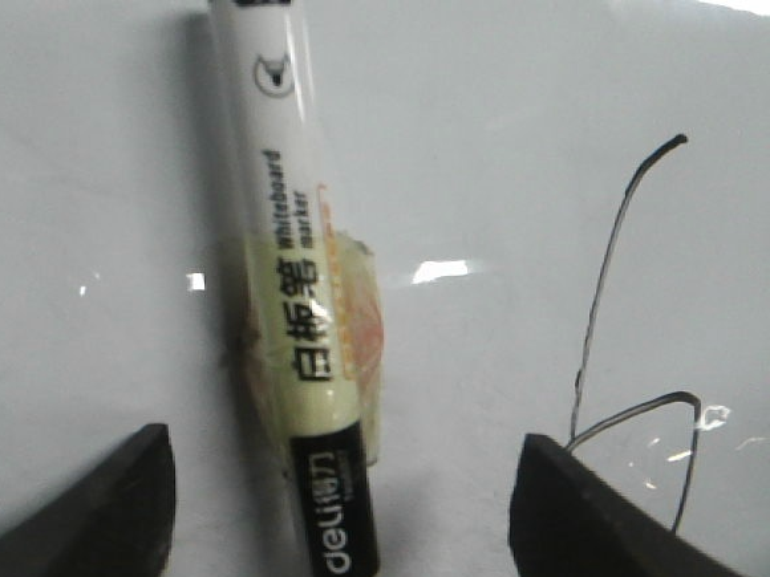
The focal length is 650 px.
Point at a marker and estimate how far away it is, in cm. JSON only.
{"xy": [260, 36], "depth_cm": 10.1}
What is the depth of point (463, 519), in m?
0.163
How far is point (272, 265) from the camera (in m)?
0.108
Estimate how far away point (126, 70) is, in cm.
11.5
